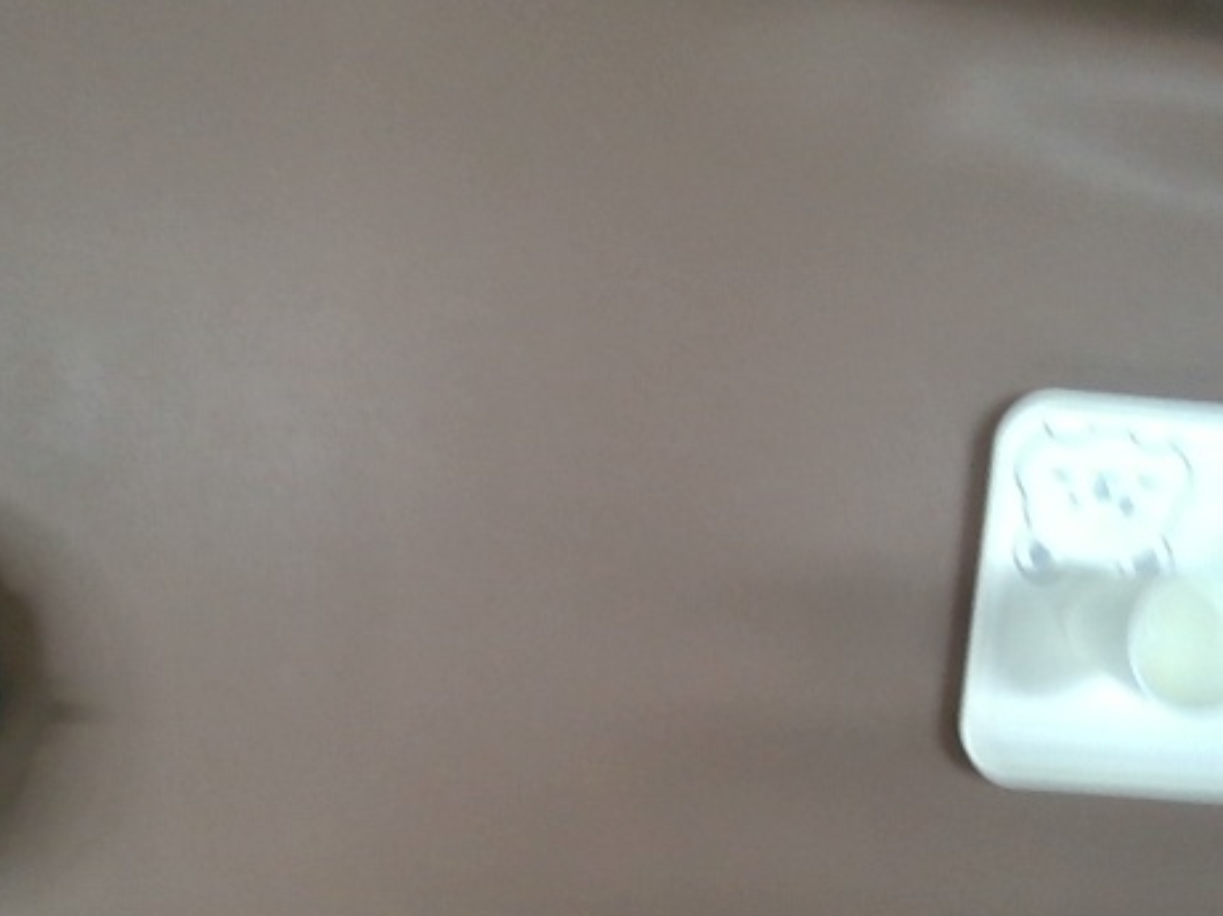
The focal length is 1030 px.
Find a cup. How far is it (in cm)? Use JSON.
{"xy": [1200, 635], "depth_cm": 53.5}
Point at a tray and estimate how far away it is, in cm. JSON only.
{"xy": [1078, 736], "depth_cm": 59.8}
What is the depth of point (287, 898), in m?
0.60
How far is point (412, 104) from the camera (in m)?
0.56
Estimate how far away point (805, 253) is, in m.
0.57
